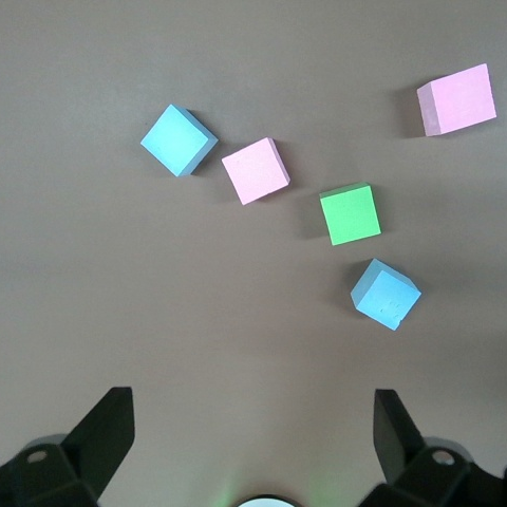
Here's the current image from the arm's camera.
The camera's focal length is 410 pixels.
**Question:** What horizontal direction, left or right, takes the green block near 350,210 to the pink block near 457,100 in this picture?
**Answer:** right

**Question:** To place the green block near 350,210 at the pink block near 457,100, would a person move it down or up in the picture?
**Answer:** up

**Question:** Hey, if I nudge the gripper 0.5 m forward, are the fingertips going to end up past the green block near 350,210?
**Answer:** yes

